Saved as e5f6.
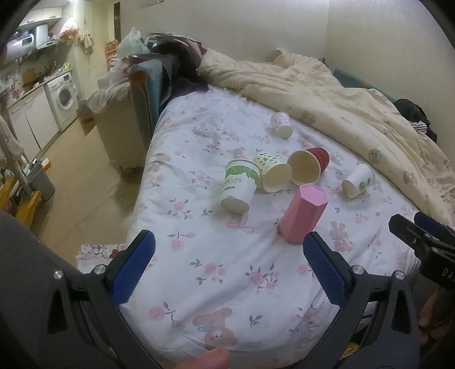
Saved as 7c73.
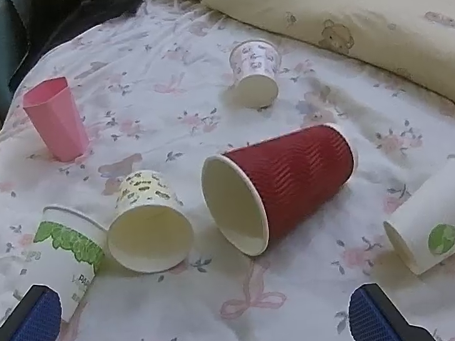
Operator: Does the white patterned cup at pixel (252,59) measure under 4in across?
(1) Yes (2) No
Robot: 1
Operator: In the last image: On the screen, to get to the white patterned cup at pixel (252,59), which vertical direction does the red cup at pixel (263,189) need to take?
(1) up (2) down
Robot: 1
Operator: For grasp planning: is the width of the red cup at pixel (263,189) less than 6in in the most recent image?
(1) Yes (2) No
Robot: 1
